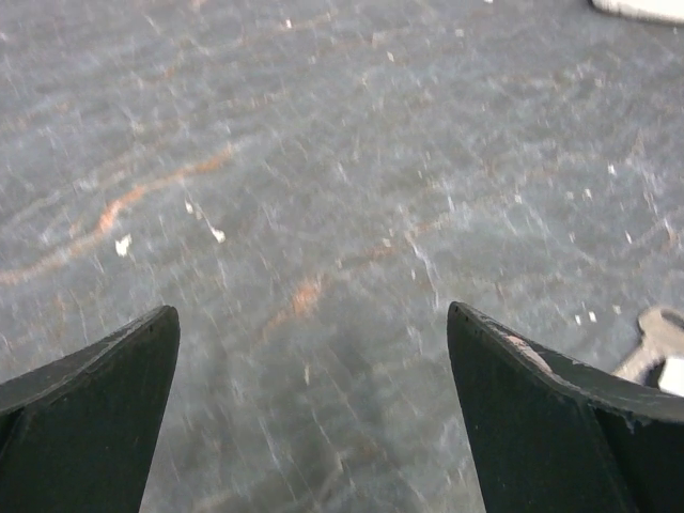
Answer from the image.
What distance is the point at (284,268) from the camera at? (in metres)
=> 0.224 m
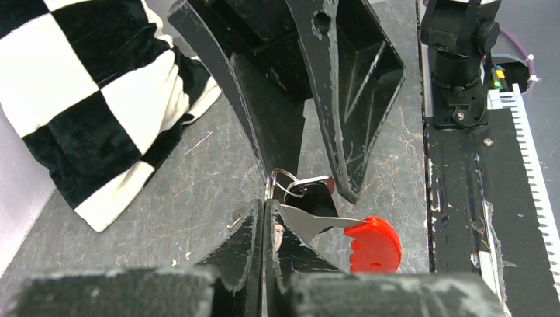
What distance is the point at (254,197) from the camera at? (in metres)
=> 0.524 m
